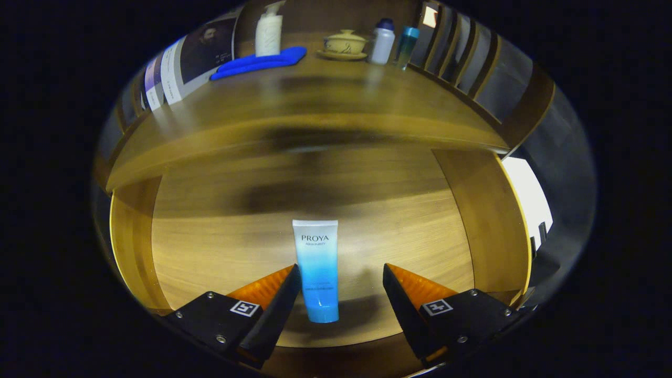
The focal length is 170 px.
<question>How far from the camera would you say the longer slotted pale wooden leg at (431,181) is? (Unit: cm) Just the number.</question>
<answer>no longer slotted pale wooden leg in view</answer>
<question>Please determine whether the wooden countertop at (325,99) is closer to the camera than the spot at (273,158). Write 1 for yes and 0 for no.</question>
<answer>1</answer>
